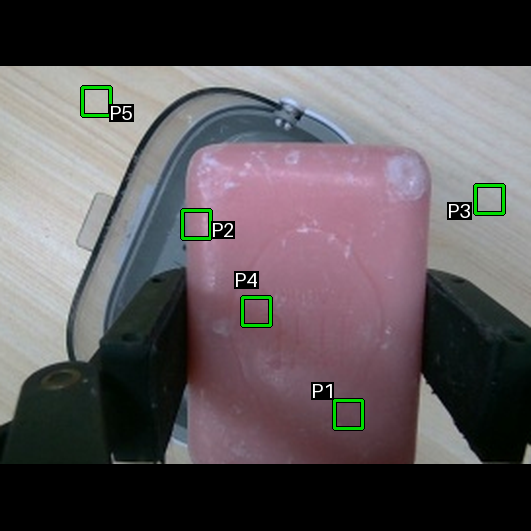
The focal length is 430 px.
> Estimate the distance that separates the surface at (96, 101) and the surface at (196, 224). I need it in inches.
roughly 6.1 inches
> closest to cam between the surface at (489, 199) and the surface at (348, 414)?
The surface at (348, 414), I think.
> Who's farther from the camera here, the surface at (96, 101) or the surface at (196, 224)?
I'd go with the surface at (96, 101).
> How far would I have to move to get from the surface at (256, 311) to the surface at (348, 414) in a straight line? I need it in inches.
~1.1 inches
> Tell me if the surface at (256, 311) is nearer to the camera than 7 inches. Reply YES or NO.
YES
